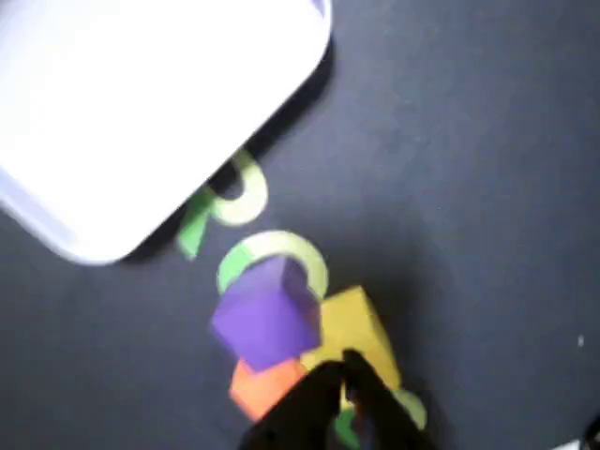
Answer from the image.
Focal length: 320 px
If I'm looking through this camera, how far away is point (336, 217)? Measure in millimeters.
Maybe 117 mm.

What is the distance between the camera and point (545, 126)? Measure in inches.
Depth: 4.0 in.

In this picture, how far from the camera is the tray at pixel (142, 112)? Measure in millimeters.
It's about 109 mm away.

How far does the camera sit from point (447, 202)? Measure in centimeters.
It's 11.2 cm away.

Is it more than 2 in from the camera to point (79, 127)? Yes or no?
yes

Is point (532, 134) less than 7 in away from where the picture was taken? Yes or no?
yes

